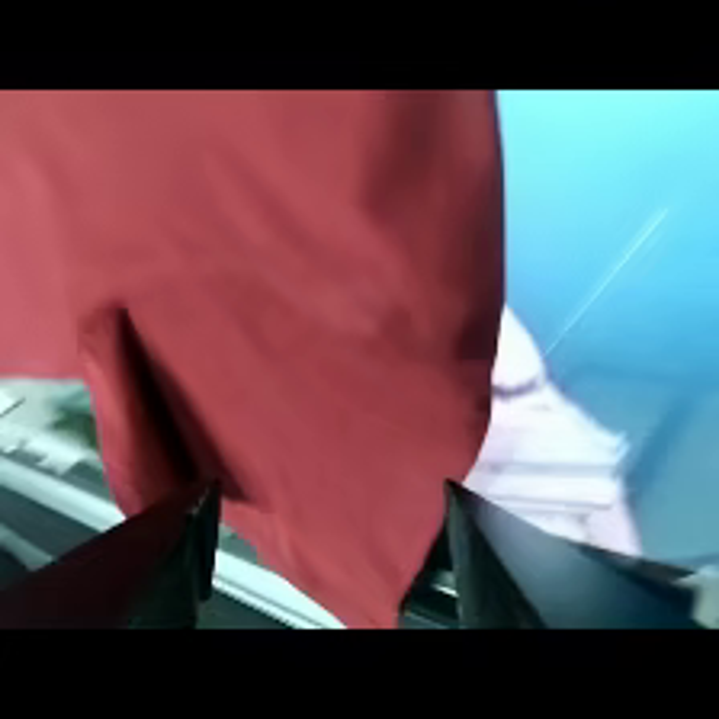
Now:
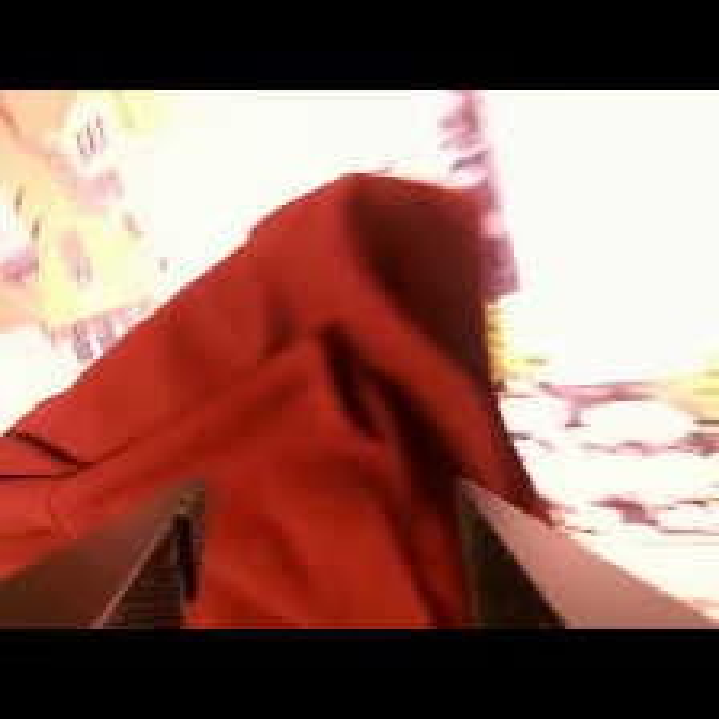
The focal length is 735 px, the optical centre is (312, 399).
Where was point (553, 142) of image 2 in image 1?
out of view
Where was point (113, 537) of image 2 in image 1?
on the gripper
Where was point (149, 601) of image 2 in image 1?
on the gripper
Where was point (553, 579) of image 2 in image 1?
on the gripper
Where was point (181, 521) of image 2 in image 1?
on the gripper
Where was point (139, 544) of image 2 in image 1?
on the gripper
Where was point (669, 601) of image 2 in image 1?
on the gripper
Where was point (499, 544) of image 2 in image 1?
on the gripper
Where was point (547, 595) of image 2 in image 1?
on the gripper
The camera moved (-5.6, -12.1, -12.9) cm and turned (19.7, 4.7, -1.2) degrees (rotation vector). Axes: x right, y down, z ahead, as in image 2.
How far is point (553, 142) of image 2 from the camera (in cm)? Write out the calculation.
Match in image 1: out of view, so can't triangulate
Depth: about 21.0 cm
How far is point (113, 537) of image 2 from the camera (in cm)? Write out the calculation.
Match in image 1: it moves with the camera, so can't triangulate
Depth: about 12.9 cm
